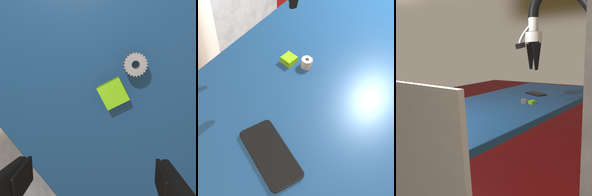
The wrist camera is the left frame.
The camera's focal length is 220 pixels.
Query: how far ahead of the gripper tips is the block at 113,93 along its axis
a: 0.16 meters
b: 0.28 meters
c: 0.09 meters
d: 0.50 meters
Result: a
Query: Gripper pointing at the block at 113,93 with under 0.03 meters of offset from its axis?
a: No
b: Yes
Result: b
